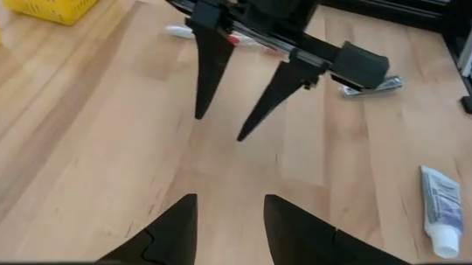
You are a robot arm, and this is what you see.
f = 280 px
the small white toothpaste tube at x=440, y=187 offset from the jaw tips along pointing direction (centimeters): 14
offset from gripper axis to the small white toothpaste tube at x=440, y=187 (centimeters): right 21 and down 6
